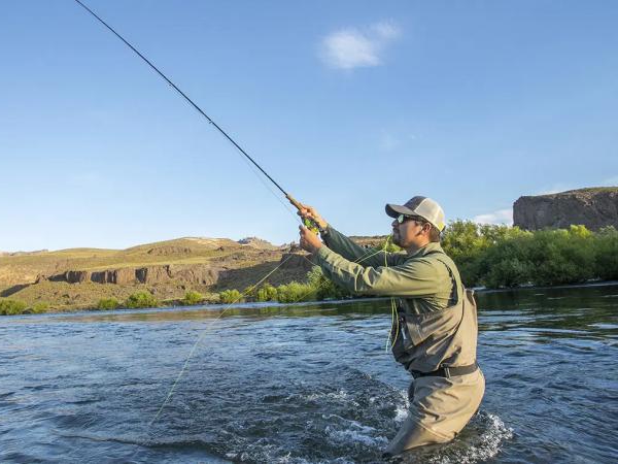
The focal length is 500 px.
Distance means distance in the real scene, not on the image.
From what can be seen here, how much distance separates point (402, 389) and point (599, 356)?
176 inches

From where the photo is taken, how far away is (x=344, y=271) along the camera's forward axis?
4481mm

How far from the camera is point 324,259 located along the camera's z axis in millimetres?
4625

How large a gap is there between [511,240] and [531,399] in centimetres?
3808

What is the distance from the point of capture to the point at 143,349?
57.7ft

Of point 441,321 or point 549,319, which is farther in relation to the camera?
point 549,319

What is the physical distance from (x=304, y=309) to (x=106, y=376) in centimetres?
2682

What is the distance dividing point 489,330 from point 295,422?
10906 mm

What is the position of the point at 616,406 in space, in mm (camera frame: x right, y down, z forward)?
(4248, 2426, 7258)

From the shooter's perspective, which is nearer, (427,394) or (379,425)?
(427,394)

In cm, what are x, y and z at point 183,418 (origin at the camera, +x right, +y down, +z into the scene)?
(-205, 304, 801)

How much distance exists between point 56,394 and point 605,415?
9857 mm

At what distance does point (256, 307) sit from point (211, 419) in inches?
1614

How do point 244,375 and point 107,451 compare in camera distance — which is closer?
point 107,451

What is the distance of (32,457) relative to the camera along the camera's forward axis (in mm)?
6069

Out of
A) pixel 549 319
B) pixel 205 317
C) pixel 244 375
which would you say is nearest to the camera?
pixel 244 375

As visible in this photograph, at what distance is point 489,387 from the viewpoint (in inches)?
353

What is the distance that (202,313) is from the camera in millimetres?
40944

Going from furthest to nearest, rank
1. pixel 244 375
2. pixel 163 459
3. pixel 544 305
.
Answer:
pixel 544 305 > pixel 244 375 > pixel 163 459

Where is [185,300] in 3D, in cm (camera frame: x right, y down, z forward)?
(-1823, 1015, 7252)

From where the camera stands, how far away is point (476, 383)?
502cm

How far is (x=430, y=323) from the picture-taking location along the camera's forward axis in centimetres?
491

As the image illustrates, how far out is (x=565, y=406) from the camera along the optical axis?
7.40m
